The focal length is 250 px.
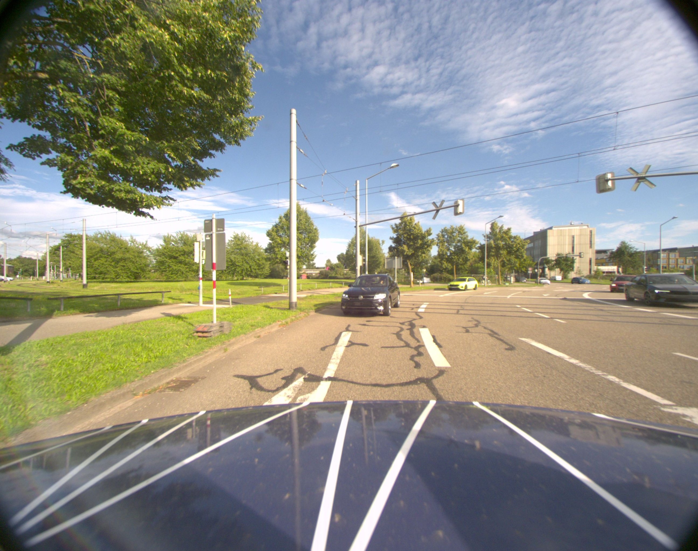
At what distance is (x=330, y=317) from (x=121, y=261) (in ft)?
157

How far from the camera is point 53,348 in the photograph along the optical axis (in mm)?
5514

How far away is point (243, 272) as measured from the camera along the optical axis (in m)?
48.0

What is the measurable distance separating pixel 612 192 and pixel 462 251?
2286 centimetres

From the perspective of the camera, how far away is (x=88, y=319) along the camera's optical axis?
9.50 m

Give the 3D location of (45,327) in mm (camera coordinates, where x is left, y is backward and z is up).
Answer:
(9927, -7991, -1589)

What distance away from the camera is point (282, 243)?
81.9 feet

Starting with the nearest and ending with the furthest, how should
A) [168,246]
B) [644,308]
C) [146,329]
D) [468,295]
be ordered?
[146,329]
[644,308]
[468,295]
[168,246]

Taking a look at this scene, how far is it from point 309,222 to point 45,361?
933 inches

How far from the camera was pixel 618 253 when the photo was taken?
61.6 meters

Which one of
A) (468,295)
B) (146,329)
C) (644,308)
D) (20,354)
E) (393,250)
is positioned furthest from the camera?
(393,250)

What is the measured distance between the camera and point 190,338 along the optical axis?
629 centimetres

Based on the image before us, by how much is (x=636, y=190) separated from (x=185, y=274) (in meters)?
54.3

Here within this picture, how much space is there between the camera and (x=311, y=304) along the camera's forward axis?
576 inches

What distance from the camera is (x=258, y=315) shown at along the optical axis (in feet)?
31.8

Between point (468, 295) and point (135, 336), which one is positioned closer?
point (135, 336)

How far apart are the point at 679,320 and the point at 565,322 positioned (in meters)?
3.88

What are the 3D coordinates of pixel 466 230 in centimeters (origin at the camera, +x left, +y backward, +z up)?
(-1666, -3522, 691)

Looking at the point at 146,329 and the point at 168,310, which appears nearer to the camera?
the point at 146,329

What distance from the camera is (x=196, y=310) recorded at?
11.9 metres

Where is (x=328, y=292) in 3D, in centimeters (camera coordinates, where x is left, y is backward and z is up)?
(204, -2330, -137)

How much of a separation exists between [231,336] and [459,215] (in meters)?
14.2

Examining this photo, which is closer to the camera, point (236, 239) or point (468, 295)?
point (468, 295)
